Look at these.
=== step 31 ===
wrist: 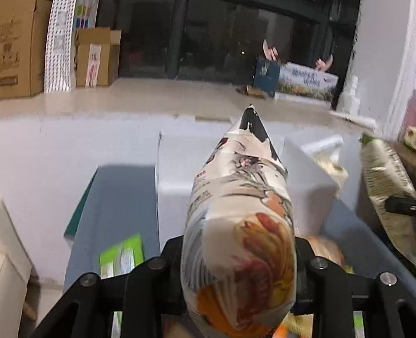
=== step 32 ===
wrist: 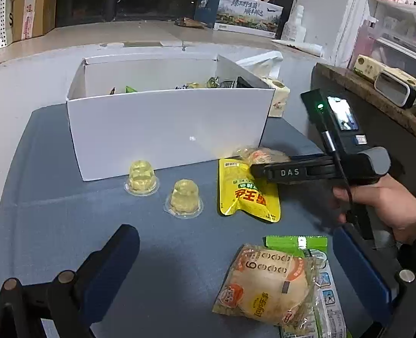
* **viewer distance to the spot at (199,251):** 0.245 metres
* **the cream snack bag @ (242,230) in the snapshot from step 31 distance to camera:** 0.062 metres
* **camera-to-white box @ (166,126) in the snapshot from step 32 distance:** 0.294 metres
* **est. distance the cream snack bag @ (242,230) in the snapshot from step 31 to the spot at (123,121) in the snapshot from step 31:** 0.509 metres
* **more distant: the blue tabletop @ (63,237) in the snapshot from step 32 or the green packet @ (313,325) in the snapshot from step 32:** The blue tabletop
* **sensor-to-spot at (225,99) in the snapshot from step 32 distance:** 0.302 metres
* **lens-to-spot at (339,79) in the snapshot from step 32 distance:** 0.612 metres
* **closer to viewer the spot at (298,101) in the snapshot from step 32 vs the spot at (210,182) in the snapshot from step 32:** The spot at (210,182) in the snapshot from step 32
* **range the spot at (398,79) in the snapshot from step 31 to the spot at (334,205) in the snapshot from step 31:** 0.562 metres
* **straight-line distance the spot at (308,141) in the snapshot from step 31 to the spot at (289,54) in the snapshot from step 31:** 0.655 metres
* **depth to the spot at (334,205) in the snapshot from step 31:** 0.496 metres
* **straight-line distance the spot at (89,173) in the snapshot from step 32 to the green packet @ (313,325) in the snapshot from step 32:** 0.315 metres
